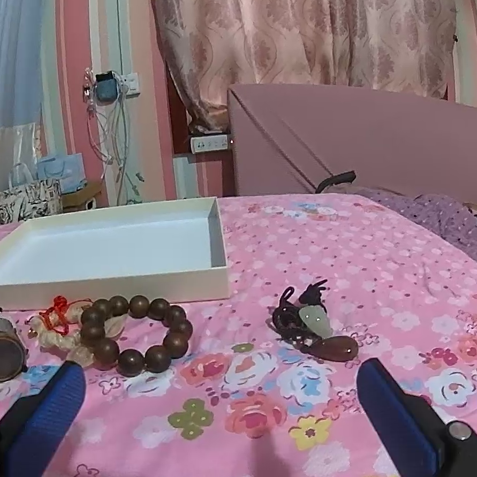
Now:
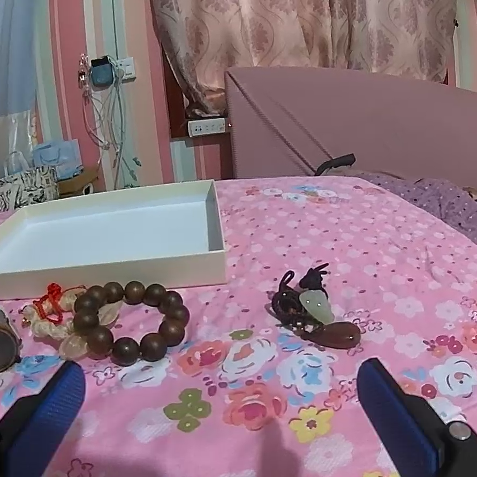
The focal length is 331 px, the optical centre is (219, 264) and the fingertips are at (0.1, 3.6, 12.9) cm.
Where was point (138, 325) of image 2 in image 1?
[142, 337]
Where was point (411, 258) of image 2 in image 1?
[408, 274]
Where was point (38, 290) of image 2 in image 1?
[44, 302]
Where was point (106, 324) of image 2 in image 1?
[112, 336]
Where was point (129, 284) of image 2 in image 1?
[134, 298]
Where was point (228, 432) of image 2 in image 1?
[230, 440]
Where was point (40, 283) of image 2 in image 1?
[46, 295]
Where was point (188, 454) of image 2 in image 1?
[191, 460]
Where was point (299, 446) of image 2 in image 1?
[298, 453]
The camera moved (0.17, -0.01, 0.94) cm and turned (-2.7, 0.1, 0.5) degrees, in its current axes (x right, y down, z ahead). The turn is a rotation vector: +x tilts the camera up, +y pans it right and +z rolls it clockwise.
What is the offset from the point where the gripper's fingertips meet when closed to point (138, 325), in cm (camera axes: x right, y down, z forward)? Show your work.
Same point in image 1: (142, 337)
Lens distortion: small
With the camera's turn undone = (142, 337) rotated by (2.7, -0.1, -0.5) degrees = (143, 321)
Shift in x = 143 - 138 = 5 px, too small to triangulate
Estimated depth ≈ 25.3 cm
Right of the camera ≈ -6.4 cm
Down from the camera ≈ 4.8 cm
Offset = (right, down, depth) - fingertips = (-6.4, 4.8, 25.3) - (0.1, 3.6, 12.9) = (-6.5, 1.2, 12.4) cm
Between the fingers? no
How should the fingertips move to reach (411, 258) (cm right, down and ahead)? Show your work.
Same point in image 1: (408, 274)
Lens distortion: too large to triangulate
Estimated depth ≈ 29.8 cm
Right of the camera ≈ 19.7 cm
Down from the camera ≈ -0.6 cm
Offset = (right, down, depth) - fingertips = (19.7, -0.6, 29.8) - (0.1, 3.6, 12.9) = (19.6, -4.2, 16.9) cm
Between the fingers? no
